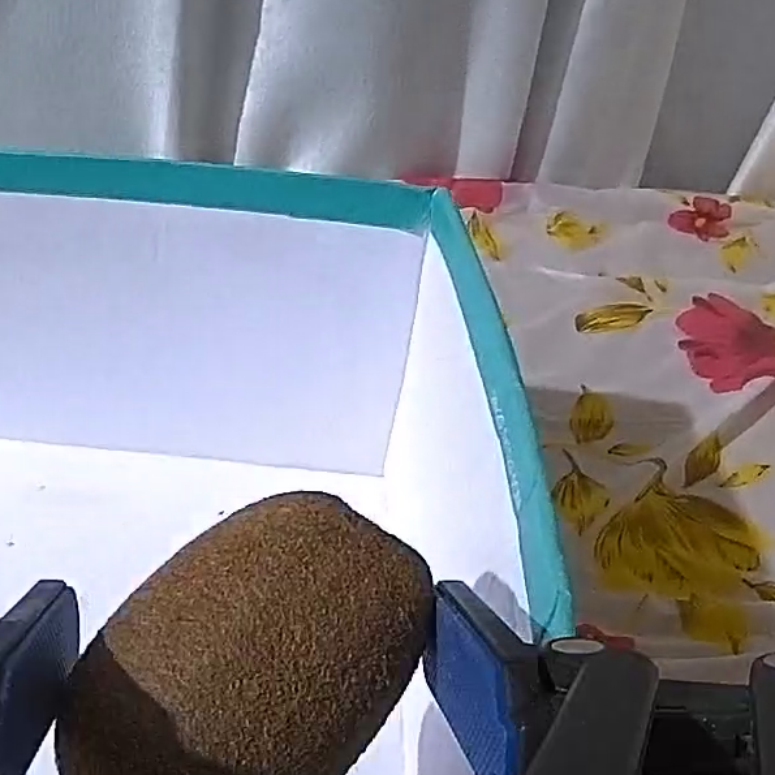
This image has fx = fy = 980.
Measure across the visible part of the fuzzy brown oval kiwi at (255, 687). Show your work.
Real span ≈ 3.8 cm
Opposite edges: (132, 592), (354, 765)
Apparent span = √((354 - 132)² + (765 - 592)²) = 281 px
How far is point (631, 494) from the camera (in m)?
0.33
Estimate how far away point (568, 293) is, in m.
0.45
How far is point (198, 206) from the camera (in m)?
0.28
